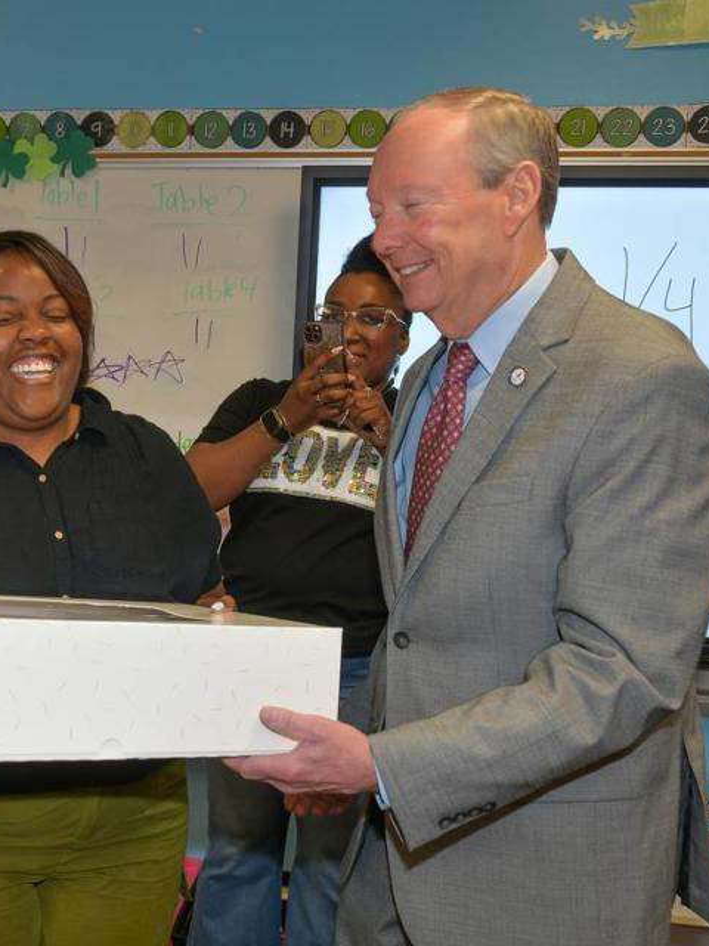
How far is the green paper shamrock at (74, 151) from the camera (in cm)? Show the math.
Endpoints: (78, 130), (78, 177)
Actual size ≈ 11.6 cm
Size in pixels = 177 − 130 = 47 px
Focal length ≈ 1090 px
Depth = focal length × actual size / size in pixels = 1090 × 11.6 / 47 = 269.0 cm
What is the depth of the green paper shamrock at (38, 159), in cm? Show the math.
Endpoints: (40, 133), (40, 180)
Actual size ≈ 11.6 cm
Size in pixels = 180 − 133 = 47 px
Depth = focal length × actual size / size in pixels = 1090 × 11.6 / 47 = 269.0 cm
